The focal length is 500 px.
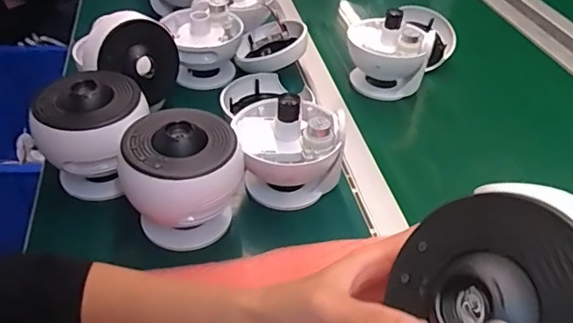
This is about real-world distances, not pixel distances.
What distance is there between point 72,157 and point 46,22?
89.9 cm

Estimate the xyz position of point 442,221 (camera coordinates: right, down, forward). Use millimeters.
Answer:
(76, 29, 246)

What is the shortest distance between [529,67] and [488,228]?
111.3 cm

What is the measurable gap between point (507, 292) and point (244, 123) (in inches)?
15.39

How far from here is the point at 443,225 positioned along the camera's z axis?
9.65 inches

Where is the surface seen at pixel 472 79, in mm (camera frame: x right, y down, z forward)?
(474, -208, 1287)

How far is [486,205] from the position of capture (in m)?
0.232

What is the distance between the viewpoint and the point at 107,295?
13.16 inches

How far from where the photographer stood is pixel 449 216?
245mm

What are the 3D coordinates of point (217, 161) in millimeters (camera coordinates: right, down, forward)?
(-62, 0, 449)

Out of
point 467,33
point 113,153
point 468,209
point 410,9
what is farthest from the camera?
point 467,33

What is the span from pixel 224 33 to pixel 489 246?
0.576 metres

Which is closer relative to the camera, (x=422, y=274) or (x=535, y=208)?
(x=535, y=208)

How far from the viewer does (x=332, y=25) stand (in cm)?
115.5

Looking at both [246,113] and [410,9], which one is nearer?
[246,113]

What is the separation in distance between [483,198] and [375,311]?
74mm

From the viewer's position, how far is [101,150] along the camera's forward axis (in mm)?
489

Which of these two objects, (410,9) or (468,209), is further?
(410,9)

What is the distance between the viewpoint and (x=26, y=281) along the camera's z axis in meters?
0.346

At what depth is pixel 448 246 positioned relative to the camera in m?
0.241

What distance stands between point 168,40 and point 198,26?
0.066m

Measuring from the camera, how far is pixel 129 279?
0.341 m

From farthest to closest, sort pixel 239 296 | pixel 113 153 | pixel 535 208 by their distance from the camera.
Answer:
1. pixel 113 153
2. pixel 239 296
3. pixel 535 208
